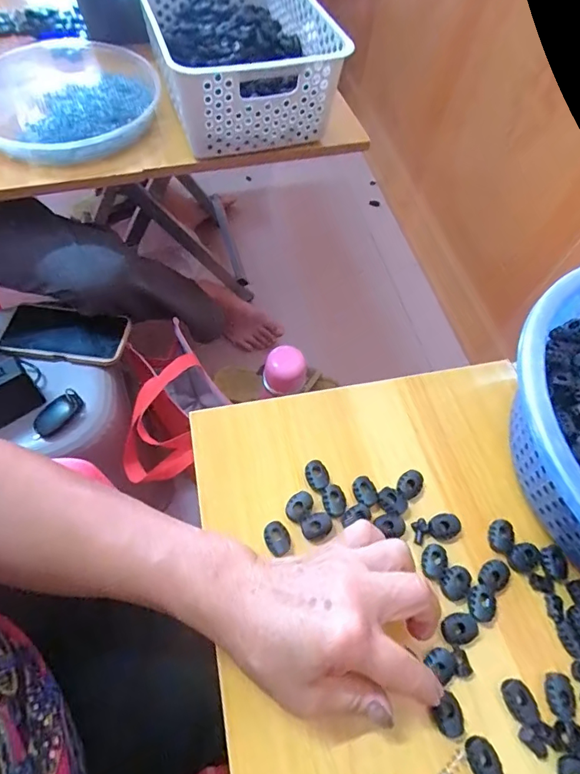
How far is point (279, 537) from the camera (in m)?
0.32
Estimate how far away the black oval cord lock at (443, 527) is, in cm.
33.1
